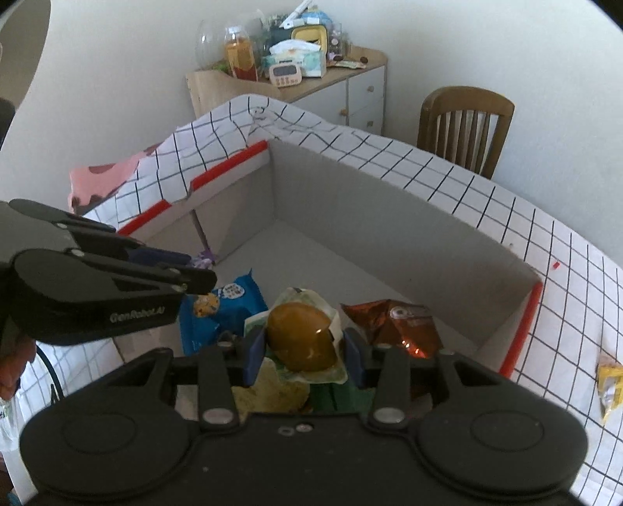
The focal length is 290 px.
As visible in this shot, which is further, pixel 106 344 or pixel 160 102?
pixel 160 102

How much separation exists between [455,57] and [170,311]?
3.523ft

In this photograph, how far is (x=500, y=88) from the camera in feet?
2.18

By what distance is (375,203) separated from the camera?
0.773 feet

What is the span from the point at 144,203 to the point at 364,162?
13.30 inches

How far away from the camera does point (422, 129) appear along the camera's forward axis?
25.09 inches

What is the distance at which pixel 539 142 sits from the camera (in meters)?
0.69

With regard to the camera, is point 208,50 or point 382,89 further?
point 382,89

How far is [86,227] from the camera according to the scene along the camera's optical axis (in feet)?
0.48

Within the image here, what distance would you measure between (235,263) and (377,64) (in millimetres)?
905

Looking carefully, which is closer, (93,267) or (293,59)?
(93,267)

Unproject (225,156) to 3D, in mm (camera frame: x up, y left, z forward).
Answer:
(171, 127, 418)

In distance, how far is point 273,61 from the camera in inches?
24.98

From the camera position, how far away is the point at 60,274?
8.5 centimetres

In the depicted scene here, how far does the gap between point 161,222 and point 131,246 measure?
6.5cm

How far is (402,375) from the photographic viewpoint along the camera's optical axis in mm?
75

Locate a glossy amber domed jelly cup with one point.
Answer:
[302,337]

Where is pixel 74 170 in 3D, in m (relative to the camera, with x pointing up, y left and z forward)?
(0.185, 0.454, 0.407)
